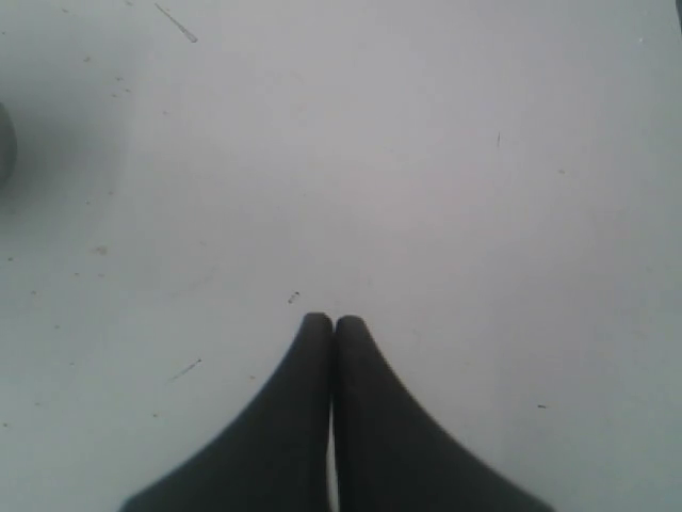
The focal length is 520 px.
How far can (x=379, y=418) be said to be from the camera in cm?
7.9

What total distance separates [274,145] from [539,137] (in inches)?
6.99

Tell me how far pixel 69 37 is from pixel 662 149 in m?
0.406

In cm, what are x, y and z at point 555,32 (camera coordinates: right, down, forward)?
(16.0, -15.0, 39.2)

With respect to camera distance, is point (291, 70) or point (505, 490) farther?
point (291, 70)

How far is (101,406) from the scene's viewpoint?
0.886ft

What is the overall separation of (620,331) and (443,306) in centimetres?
10.4

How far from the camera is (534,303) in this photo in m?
0.311

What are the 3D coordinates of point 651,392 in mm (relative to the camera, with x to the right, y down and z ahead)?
(174, 87, 297)

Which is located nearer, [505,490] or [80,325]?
[505,490]

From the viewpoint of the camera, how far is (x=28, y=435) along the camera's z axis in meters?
0.262

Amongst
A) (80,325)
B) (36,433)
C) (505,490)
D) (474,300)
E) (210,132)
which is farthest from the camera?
(210,132)

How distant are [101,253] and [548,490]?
0.272m

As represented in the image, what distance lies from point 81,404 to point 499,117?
1.000ft

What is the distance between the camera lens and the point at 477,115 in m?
0.358

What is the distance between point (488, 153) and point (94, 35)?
0.904 feet

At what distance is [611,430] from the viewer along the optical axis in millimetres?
287

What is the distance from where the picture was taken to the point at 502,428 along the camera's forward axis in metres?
0.283

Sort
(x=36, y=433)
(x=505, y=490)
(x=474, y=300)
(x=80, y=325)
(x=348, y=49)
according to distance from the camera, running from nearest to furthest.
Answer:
(x=505, y=490) → (x=36, y=433) → (x=80, y=325) → (x=474, y=300) → (x=348, y=49)

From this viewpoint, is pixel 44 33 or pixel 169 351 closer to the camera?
pixel 169 351

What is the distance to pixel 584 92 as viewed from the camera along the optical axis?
0.373 metres

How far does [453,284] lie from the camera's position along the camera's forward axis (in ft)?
1.020

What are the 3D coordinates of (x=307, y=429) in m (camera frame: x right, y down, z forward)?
(-0.005, 0.027, 0.074)
